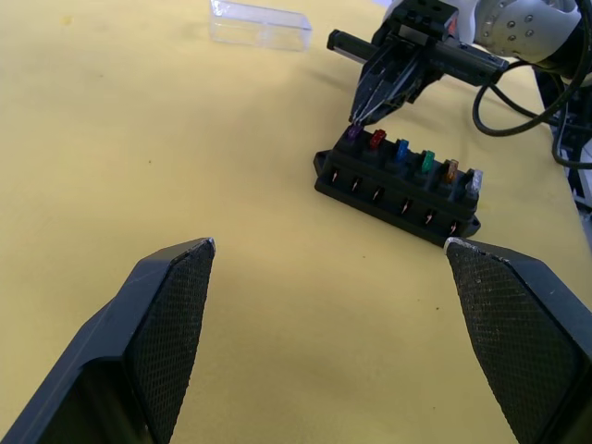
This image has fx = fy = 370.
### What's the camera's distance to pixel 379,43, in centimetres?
Roughly 26.5 centimetres

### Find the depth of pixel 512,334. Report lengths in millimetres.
Roughly 72 millimetres

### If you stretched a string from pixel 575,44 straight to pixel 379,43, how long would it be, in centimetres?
Roughly 15.5 centimetres

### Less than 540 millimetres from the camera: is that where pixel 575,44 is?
Yes

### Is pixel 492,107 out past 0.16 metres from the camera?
Yes

